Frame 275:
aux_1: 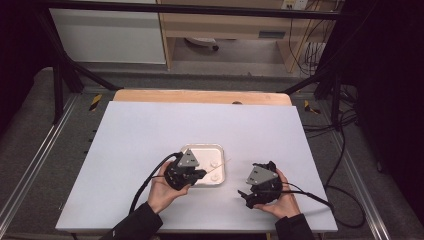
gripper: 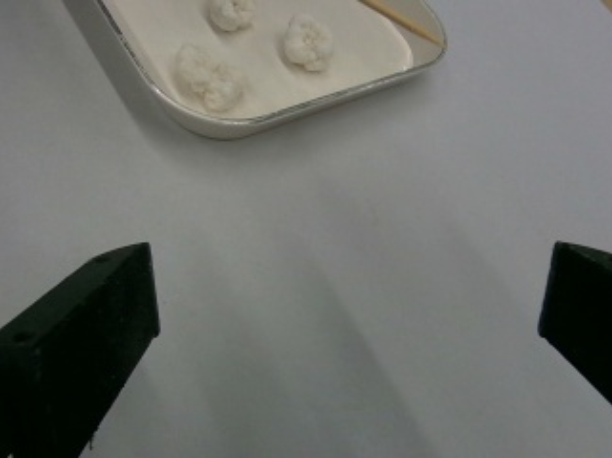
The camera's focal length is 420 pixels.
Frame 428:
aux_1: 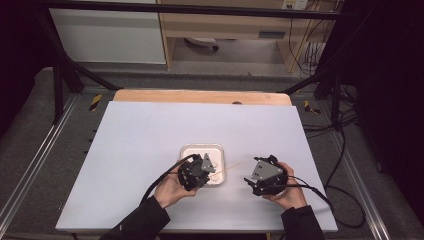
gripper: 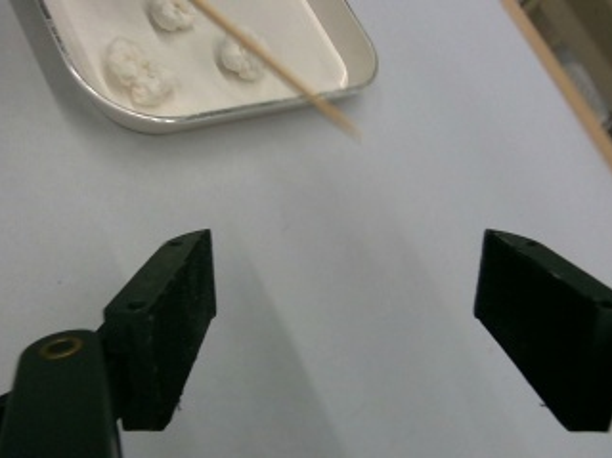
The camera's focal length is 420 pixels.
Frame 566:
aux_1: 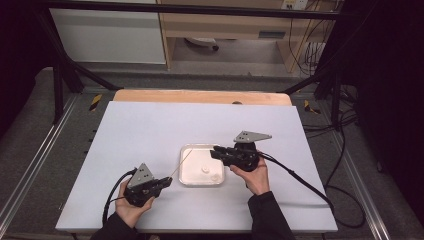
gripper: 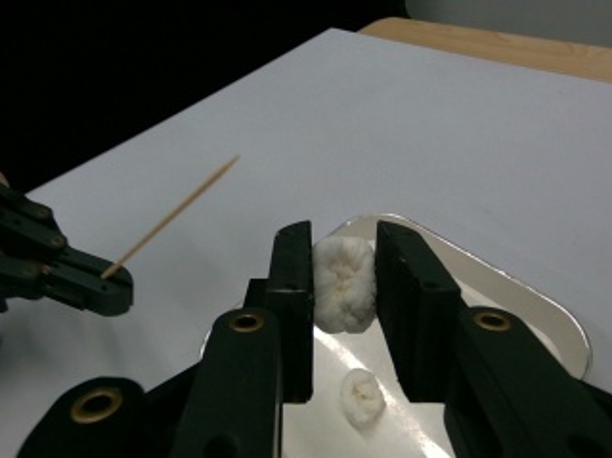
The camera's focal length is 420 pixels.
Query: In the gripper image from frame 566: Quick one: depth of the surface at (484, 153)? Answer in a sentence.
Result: In camera coordinates, the surface at (484, 153) has a depth of 0.308 m.
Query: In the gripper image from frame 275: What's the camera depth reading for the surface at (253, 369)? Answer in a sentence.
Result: The camera depth at the surface at (253, 369) is 0.125 m.
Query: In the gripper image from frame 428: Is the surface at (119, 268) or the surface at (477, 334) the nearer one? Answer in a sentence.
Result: Of the surface at (119, 268) and the surface at (477, 334), the camera is closer to the surface at (119, 268).
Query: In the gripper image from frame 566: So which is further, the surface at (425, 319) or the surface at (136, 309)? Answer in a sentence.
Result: For the surface at (425, 319) versus the surface at (136, 309), the deeper object is the surface at (136, 309).
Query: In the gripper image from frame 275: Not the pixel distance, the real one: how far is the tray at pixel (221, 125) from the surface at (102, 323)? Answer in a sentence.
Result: From the tray at pixel (221, 125) to the surface at (102, 323) it is 0.084 m.
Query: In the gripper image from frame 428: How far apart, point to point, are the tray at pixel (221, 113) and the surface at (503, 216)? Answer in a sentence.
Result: The 3D distance between the tray at pixel (221, 113) and the surface at (503, 216) comes to 0.178 m.
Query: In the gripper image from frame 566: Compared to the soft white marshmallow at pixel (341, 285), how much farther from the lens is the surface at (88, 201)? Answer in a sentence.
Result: From the viewpoint, the surface at (88, 201) is farther than the soft white marshmallow at pixel (341, 285) by approximately 0.319 m.
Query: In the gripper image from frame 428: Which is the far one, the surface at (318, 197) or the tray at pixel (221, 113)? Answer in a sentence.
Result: Depth comparison of the surface at (318, 197) and the tray at pixel (221, 113): the farther is the surface at (318, 197).
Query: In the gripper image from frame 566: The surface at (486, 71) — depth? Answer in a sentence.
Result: Measured from the camera, the surface at (486, 71) is 0.392 m away.
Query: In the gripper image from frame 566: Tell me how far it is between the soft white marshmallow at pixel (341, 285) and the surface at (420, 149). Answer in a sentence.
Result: The real-world distance between the soft white marshmallow at pixel (341, 285) and the surface at (420, 149) is approximately 0.268 m.
